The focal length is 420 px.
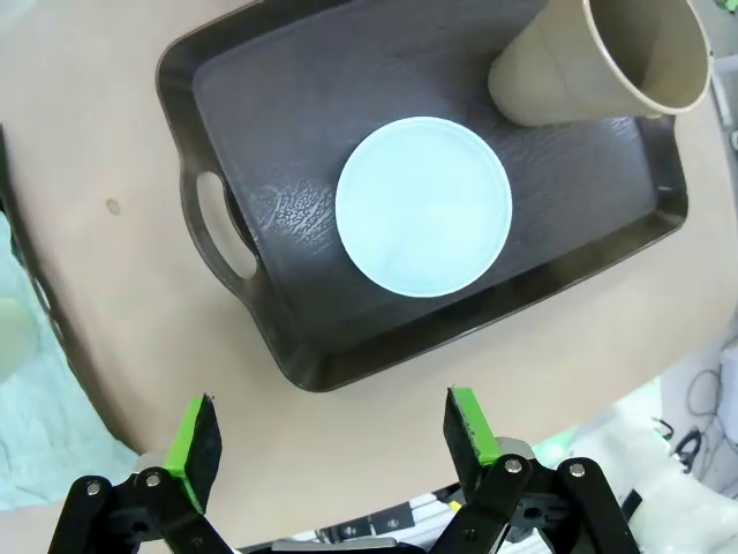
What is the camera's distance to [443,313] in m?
0.32

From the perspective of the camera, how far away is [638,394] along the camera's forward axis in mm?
522

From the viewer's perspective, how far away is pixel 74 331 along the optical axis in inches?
12.41

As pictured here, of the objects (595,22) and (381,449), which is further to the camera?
(381,449)

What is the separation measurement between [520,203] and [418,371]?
16.0 cm

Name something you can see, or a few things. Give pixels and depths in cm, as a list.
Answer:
- blue bowl [422,204]: 25.7 cm

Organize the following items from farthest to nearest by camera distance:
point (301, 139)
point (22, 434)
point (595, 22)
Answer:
1. point (22, 434)
2. point (301, 139)
3. point (595, 22)

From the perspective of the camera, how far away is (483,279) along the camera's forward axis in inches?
12.74

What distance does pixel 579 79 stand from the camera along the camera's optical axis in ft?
0.55

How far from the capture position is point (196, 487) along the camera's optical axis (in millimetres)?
106

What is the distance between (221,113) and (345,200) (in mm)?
125

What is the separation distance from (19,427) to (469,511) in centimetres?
47.2

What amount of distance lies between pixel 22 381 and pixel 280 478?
281 millimetres

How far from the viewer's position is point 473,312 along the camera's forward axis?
1.035 ft

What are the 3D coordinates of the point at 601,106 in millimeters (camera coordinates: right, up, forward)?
(124, 92, 177)

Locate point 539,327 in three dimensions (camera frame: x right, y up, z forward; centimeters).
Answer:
(15.6, -3.6, 34.2)

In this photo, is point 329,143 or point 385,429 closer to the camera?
point 329,143

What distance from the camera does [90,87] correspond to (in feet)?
0.89
